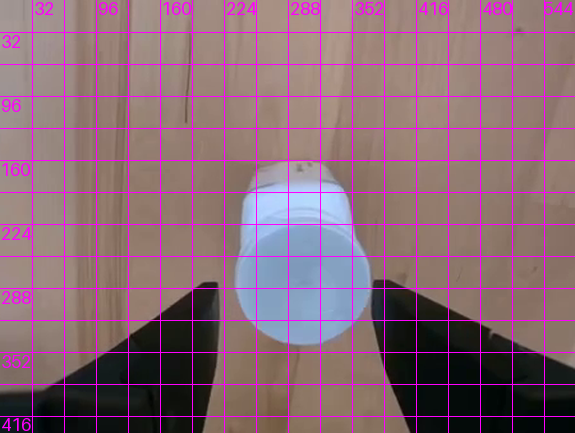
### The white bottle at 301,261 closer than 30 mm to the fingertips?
Yes

